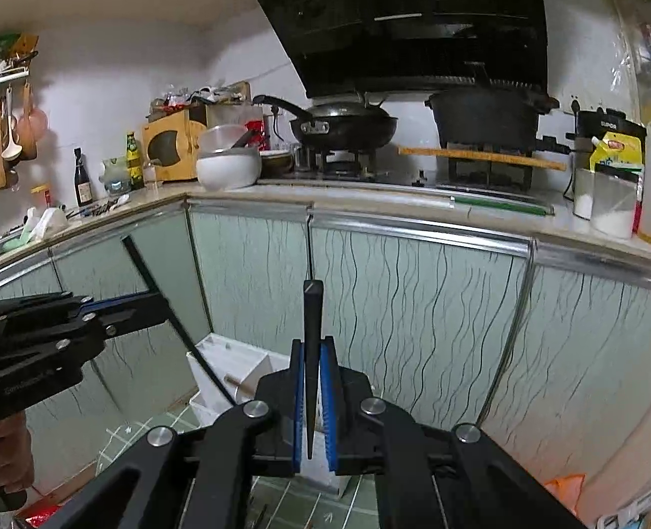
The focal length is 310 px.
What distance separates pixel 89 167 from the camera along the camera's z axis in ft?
3.182

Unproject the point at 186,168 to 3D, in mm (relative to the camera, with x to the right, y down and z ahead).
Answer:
(-529, -376, 1062)

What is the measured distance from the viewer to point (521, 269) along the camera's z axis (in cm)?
44.9

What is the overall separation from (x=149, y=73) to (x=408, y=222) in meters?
1.403

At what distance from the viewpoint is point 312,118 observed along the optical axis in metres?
0.731

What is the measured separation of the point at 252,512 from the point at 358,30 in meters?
1.212

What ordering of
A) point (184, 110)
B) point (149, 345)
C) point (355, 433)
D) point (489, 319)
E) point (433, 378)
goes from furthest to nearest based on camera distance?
point (184, 110) > point (149, 345) > point (433, 378) > point (489, 319) > point (355, 433)

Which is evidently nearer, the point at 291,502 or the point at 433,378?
the point at 291,502

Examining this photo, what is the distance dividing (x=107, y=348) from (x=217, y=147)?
64.9cm

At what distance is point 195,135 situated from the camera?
1007mm

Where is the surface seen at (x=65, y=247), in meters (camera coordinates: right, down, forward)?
(-0.641, -0.050, 0.559)

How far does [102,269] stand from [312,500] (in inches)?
29.04

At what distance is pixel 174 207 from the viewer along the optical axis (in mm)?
841

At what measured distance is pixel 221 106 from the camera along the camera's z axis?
101.4cm

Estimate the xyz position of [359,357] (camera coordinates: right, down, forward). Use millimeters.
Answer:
(83, 223, 715)

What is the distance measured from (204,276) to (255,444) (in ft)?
3.141

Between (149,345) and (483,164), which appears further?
(149,345)

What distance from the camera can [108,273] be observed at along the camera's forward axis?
684mm

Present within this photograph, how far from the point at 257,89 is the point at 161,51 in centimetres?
56.9

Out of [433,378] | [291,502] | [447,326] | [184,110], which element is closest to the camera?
[291,502]

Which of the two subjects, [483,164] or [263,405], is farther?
[483,164]

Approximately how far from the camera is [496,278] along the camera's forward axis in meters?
0.480

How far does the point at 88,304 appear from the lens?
0.142 metres
